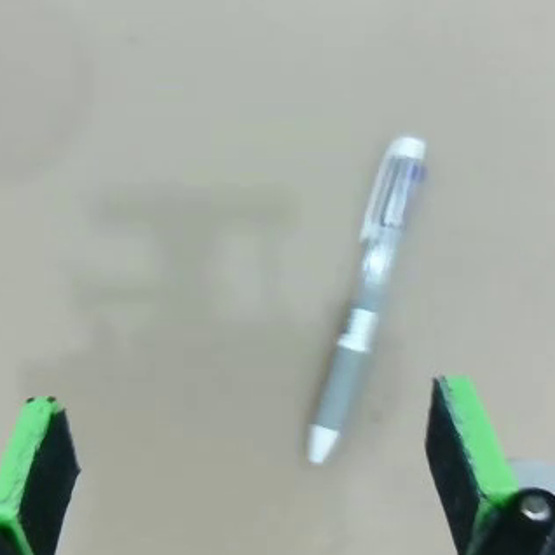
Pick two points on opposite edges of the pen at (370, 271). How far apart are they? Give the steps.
True span ≈ 14.9 cm
Edges: (313, 463), (411, 137)
Apparent span = √((411 − 313)² + (463 − 137)²) = 340 px
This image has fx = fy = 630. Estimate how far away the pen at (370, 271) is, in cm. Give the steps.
Depth = focal length × true span / apparent span = 630 × 14.9 / 340 = 27.6 cm
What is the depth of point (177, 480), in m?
0.257
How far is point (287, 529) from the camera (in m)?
0.263
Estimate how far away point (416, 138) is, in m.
0.271
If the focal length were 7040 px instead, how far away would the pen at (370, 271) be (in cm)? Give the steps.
Depth = focal length × true span / apparent span = 7040 × 14.9 / 340 = 308.5 cm
